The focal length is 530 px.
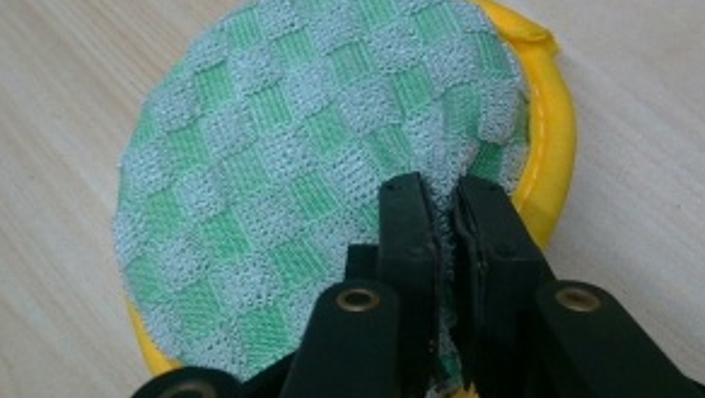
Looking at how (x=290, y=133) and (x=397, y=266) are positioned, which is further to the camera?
(x=290, y=133)

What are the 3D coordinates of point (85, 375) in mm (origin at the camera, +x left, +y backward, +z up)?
(73, -150, -48)

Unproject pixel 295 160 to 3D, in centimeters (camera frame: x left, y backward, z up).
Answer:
(1.0, -9.7, 0.7)

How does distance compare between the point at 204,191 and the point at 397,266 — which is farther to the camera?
the point at 204,191

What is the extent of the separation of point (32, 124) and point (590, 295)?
0.590 feet

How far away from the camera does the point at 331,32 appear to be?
4.03 inches

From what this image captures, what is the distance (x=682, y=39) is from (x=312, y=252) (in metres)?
0.116

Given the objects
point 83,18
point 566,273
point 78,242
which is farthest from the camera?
point 83,18

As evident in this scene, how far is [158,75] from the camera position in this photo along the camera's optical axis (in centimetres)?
17.2

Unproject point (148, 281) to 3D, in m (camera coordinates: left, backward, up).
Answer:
(0.039, -0.104, -0.016)

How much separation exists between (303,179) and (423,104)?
0.026 m

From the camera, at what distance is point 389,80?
9.6 centimetres

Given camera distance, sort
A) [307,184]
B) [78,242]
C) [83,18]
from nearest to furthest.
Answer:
[307,184] < [78,242] < [83,18]

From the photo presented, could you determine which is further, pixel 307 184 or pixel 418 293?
pixel 307 184

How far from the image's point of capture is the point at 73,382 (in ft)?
0.493

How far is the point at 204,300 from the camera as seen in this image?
3.90 inches

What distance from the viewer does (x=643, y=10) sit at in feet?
0.454

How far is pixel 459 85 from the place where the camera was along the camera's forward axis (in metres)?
0.094

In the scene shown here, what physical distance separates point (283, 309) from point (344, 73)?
0.044 meters

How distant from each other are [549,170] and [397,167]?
3.5cm

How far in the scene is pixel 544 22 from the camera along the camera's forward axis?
14.5 centimetres

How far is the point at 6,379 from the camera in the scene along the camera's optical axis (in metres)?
0.156
